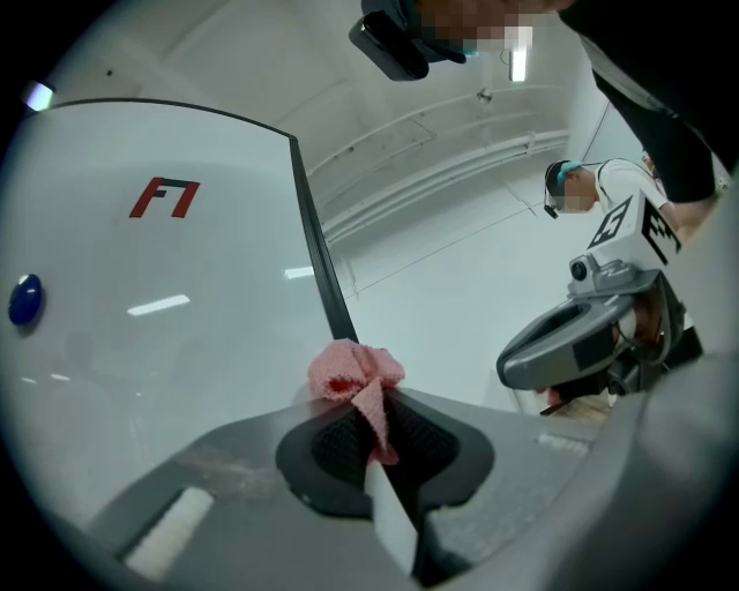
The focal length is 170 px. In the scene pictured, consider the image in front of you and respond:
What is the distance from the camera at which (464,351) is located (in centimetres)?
166.3

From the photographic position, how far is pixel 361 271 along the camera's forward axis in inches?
91.99

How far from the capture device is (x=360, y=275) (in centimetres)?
233.3

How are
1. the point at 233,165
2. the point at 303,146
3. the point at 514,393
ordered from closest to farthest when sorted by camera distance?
the point at 233,165 < the point at 514,393 < the point at 303,146

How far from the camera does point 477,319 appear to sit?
1664mm

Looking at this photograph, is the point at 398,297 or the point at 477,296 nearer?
the point at 477,296

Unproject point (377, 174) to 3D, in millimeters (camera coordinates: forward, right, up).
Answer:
(2343, 95, 1883)

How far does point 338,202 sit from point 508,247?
2403 millimetres

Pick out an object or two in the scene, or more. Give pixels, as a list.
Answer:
- pink cloth (352, 373)
- blue magnet (23, 299)

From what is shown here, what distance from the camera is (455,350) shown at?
1705 millimetres

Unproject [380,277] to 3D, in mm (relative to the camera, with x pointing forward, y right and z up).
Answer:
(2208, 124, 258)

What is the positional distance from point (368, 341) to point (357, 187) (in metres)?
2.264

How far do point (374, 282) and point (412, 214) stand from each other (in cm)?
108.5

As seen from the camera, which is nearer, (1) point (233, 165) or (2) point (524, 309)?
(1) point (233, 165)

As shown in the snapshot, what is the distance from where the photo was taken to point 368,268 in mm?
2308

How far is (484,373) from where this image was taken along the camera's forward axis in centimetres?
153.7

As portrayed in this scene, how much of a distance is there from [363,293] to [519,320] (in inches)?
71.94

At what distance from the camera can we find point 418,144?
1655 millimetres
